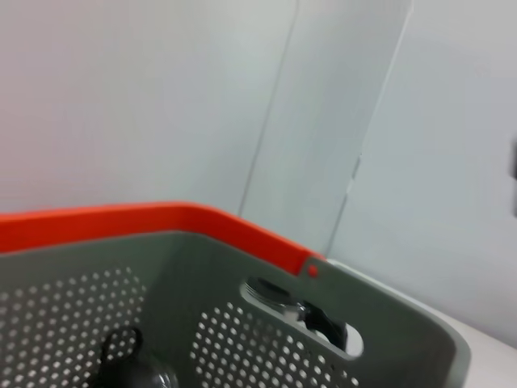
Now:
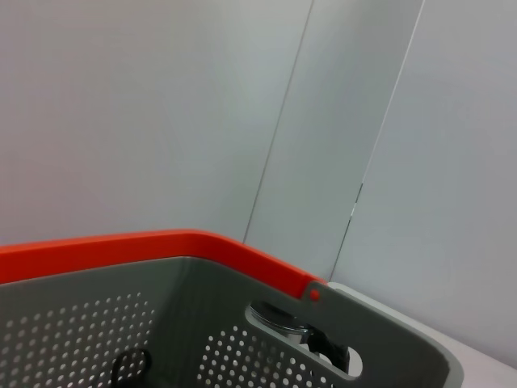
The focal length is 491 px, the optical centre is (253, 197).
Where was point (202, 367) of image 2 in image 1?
[195, 345]
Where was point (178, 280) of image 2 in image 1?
[169, 255]
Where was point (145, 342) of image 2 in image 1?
[136, 319]
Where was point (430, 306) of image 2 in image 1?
[427, 283]
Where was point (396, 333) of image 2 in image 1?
[398, 310]
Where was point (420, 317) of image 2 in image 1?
[416, 294]
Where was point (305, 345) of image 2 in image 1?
[302, 323]
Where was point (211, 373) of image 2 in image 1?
[205, 352]
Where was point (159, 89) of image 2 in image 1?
[148, 52]
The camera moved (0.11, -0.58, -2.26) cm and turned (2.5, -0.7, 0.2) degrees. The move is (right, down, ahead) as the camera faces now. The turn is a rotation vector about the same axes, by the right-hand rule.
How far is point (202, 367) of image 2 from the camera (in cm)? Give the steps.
In image 1: (195, 345)
Lens distortion: small
Corrected for the turn = (195, 345) rotated by (-2.5, 0.7, -0.2) degrees = (201, 369)
Disparity in y = 369 − 367 = 2 px, too small to triangulate
Depth ≈ 46.8 cm
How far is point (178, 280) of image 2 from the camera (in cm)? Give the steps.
In image 1: (169, 255)
Lens distortion: small
Corrected for the turn = (169, 255) rotated by (-2.5, 0.7, -0.2) degrees = (175, 277)
Disparity in x = 175 − 178 = -3 px, too small to triangulate
Depth ≈ 45.0 cm
